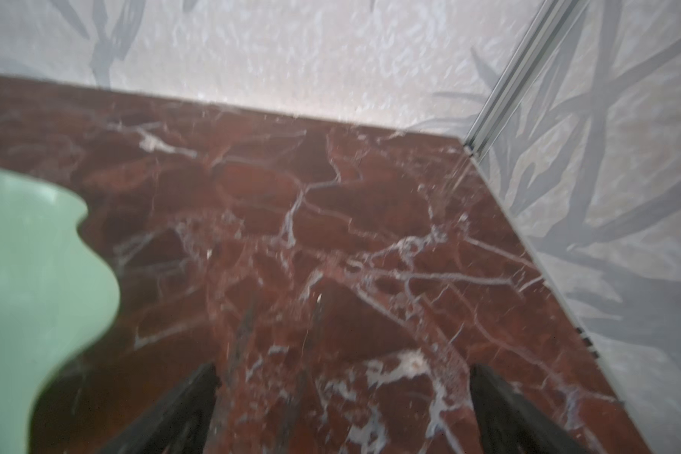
Looking down the gripper's axis, the fingertips are behind the pale green fruit bowl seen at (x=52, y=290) by 6.7 cm.
The left/right gap between the gripper fingers and the pale green fruit bowl measures 17.8 cm left.
